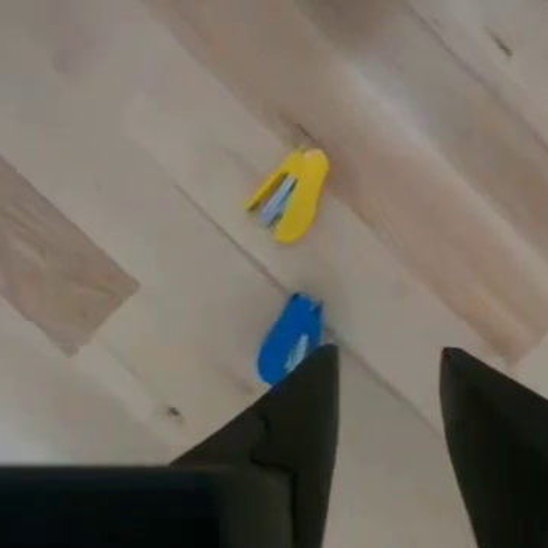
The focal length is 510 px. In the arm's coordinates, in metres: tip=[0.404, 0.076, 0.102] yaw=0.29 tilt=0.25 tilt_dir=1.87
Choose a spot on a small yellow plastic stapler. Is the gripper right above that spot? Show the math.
Small yellow plastic stapler: pixel (289, 195)
Spot straight below the gripper: (369, 297)
Offset right in the image ≈ -0.033 m
Offset up in the image ≈ 0.043 m
Image right, in the arm's axes = (cos(yaw), sin(yaw)) = (cos(0.29), sin(0.29)) = (0.958, 0.286)
Image up, in the arm's axes = (-sin(yaw), cos(yaw)) = (-0.286, 0.958)
Move = offset right × image right + offset up × image up = -0.033 × (0.958, 0.286) + 0.043 × (-0.286, 0.958) = (-0.044, 0.032) m
Target = tip + move = (0.404, 0.076) + (-0.044, 0.032) = (0.360, 0.108) m
Distance to move = √((-0.044)² + 0.032²) = 0.054 m
Lined up (within 0.02 m)? 0.054 ≥ 0.02, so no
